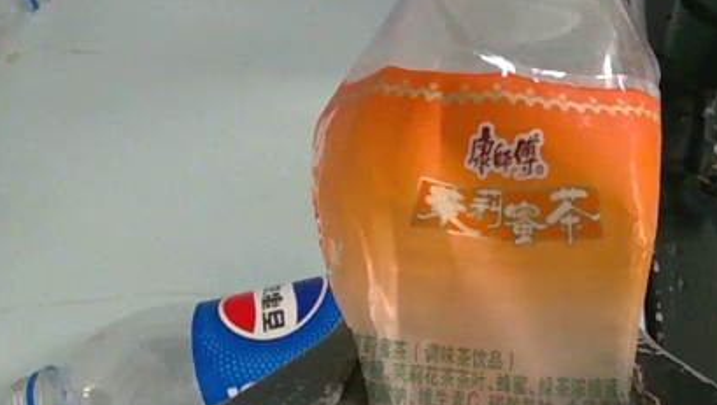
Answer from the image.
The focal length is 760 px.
Prompt: Say the depth of the orange-labelled bottle at (495,227).
Response: ~9.1 cm.

Prompt: Depth reading at pixel (716,7)?
Response: ~40.4 cm.

Prompt: What distance is there between pixel (463,72) and the orange-labelled bottle at (495,227)?
Response: ~2.1 cm.

Prompt: Distance of pixel (11,20) from the lens?
Response: ~57.8 cm.

Prompt: How far off is pixel (684,269) from pixel (11,20)?
Response: ~48.5 cm.

Prompt: So how far away from us is pixel (244,269) in this picture?
Response: ~45.2 cm.

Prompt: Along the viewing direction, how far away is pixel (493,18)?
Response: ~10.3 cm.

